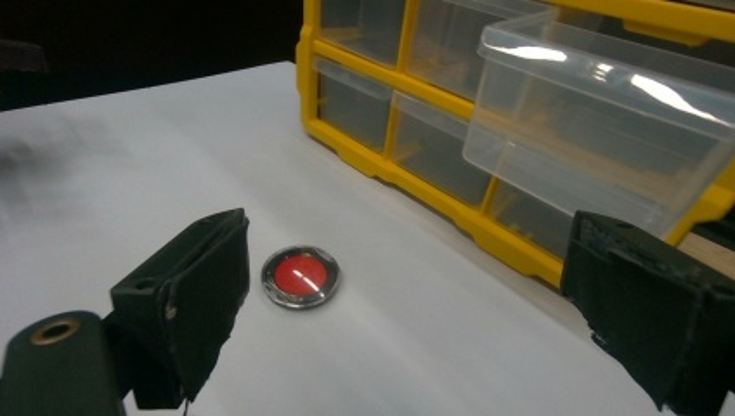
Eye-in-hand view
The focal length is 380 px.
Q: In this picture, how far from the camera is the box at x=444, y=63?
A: ~31.9 centimetres
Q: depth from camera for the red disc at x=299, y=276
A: ~29.6 centimetres
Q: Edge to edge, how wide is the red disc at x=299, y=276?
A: ~4.1 centimetres
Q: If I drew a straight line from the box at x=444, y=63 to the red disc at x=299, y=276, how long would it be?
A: ~21.4 centimetres
